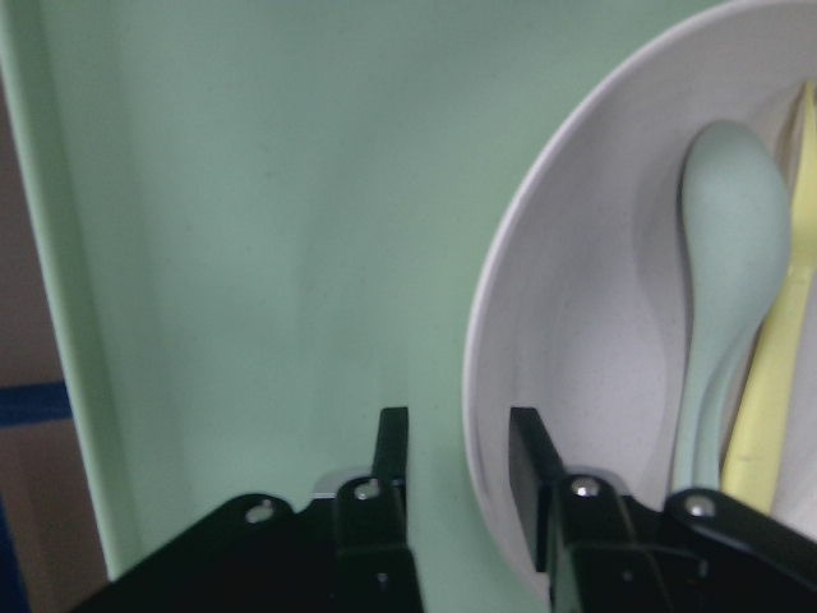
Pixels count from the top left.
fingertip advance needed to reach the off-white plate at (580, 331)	37 mm.
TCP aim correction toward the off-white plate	39 mm right, 23 mm up.
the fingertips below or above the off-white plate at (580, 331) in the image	Below.
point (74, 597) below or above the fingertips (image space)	Below.
